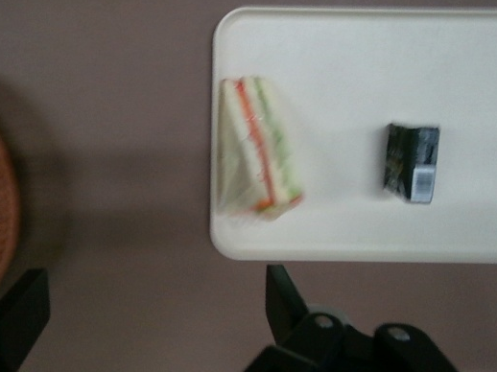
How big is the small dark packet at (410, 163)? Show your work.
Actual span ≈ 7.0 cm
Endpoints: (407, 201), (414, 127)
Apparent span = √((414 − 407)² + (201 − 127)²) = 74 px
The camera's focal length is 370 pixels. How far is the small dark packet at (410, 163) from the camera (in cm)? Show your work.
Depth = focal length × actual span ÷ apparent span = 370 × 7.0 ÷ 74 = 35.0 cm
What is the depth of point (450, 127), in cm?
39.3
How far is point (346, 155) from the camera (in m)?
0.399
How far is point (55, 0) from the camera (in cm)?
38.6
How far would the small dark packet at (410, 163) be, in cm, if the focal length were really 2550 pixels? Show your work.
Depth = focal length × actual span ÷ apparent span = 2550 × 7.0 ÷ 74 = 241.2 cm
